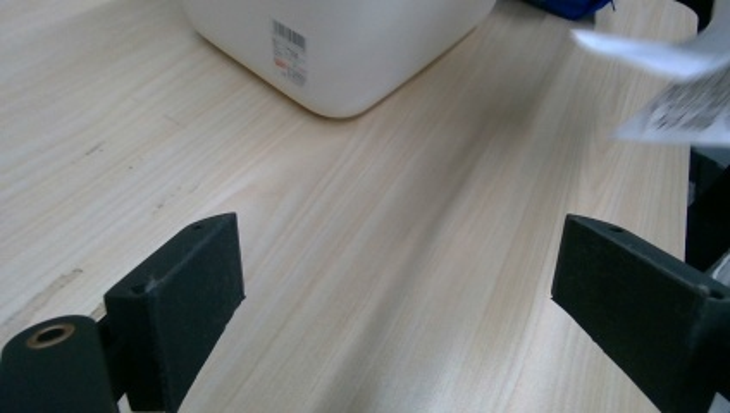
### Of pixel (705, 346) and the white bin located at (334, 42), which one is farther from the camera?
I'd go with the white bin located at (334, 42).

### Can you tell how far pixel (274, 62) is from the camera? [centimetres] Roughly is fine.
Pixel (274, 62) sits about 24 centimetres away.

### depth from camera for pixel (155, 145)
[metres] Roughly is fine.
Looks like 0.23 metres.

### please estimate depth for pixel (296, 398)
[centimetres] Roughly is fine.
Estimated at 17 centimetres.

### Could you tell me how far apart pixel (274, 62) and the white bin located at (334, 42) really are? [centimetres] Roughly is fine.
6 centimetres or so.

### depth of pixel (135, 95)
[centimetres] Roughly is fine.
It's about 25 centimetres away.

